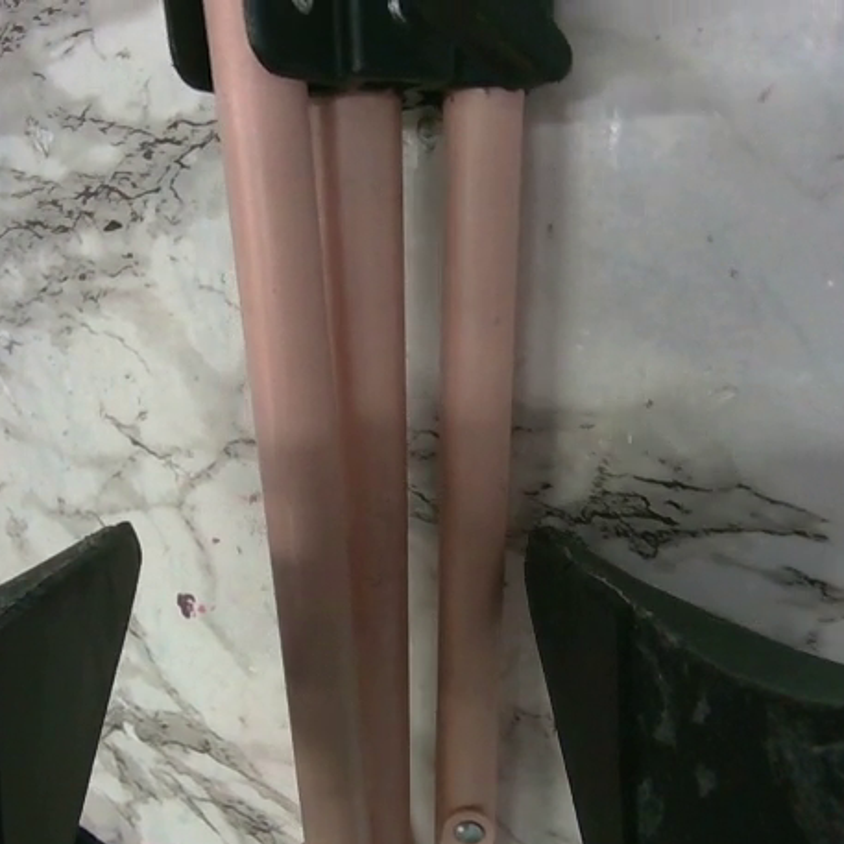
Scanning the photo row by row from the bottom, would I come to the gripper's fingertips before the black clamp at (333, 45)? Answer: Yes.
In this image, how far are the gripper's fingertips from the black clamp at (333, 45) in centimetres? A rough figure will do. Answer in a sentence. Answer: I'd put it at 9 centimetres.
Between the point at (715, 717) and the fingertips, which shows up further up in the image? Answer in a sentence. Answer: The fingertips are further up in the image.
